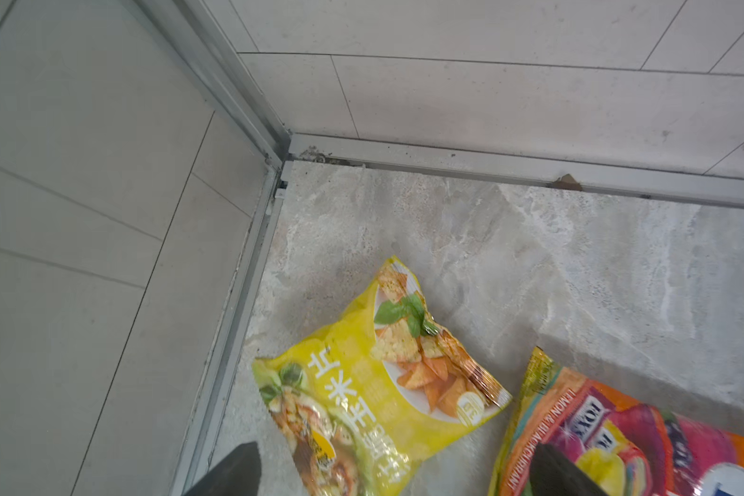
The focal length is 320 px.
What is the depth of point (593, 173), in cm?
25.5
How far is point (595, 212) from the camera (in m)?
0.245
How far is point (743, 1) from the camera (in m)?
0.163
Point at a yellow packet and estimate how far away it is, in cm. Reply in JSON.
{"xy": [379, 389], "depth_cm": 19.2}
